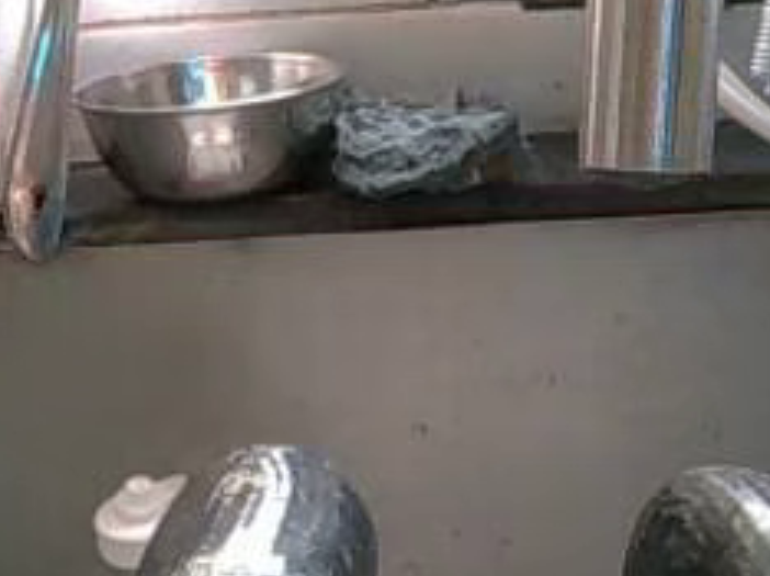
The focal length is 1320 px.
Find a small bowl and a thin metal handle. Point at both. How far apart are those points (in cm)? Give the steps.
Small bowl: pixel (205, 130), depth ≈ 40.1 cm
Thin metal handle: pixel (37, 156), depth ≈ 40.7 cm
Gap in the image plane ≈ 5.3 cm
Depth gap = 40.7 - 40.1 = 0.6 cm
Distance = √(gap in the image plane² + depth gap²) = √(5.3² + 0.6²) = 5.3 cm
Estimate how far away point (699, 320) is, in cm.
42.5
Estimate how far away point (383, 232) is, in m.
0.409
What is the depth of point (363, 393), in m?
0.437
